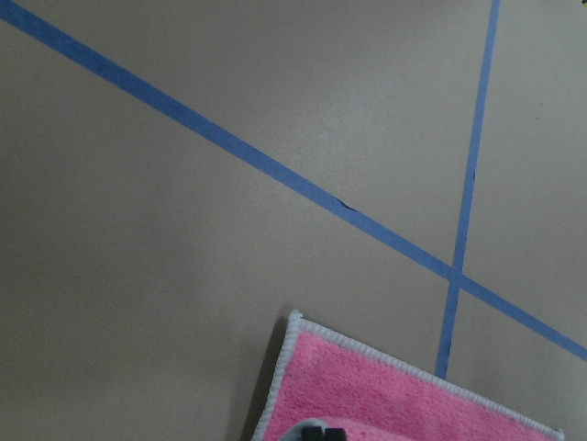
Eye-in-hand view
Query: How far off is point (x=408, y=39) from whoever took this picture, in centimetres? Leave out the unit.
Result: 31.6
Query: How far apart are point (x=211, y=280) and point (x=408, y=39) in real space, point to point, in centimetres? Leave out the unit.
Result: 23.5
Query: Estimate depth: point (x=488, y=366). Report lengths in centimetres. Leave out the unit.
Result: 28.7
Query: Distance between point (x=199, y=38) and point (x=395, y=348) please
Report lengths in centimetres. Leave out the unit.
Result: 20.6
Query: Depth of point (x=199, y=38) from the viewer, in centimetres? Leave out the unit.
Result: 22.6
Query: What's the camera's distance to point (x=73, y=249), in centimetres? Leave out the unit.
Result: 17.7
